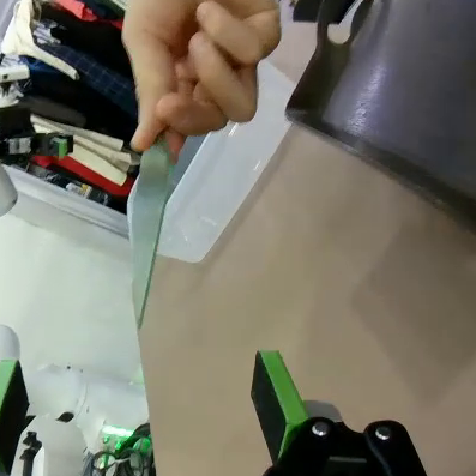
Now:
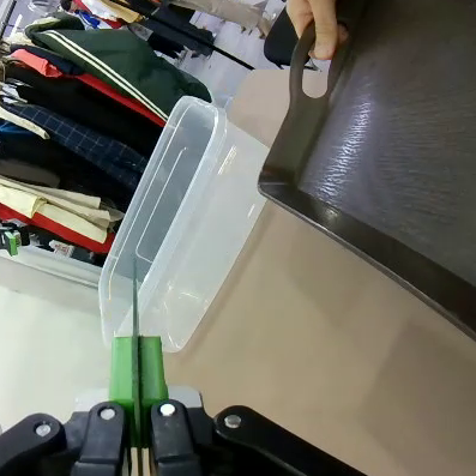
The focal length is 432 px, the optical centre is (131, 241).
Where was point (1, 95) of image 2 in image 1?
[35, 35]
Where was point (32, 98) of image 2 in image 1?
[66, 40]
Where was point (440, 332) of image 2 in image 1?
[427, 229]
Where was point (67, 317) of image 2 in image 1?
[82, 253]
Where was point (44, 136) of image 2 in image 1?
[75, 76]
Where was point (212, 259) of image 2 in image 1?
[235, 178]
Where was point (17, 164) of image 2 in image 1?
[45, 102]
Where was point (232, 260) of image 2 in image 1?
[252, 182]
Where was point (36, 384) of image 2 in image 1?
[45, 317]
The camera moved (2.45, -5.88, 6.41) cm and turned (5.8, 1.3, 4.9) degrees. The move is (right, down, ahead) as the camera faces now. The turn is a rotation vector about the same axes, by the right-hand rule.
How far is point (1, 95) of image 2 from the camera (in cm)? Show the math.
Match in image 1: (35, 35)
Lens distortion: too large to triangulate
Depth by eye ≈ 158.3 cm
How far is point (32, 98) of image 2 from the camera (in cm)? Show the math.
Match in image 1: (66, 40)
Lens distortion: too large to triangulate
Depth by eye ≈ 159.1 cm
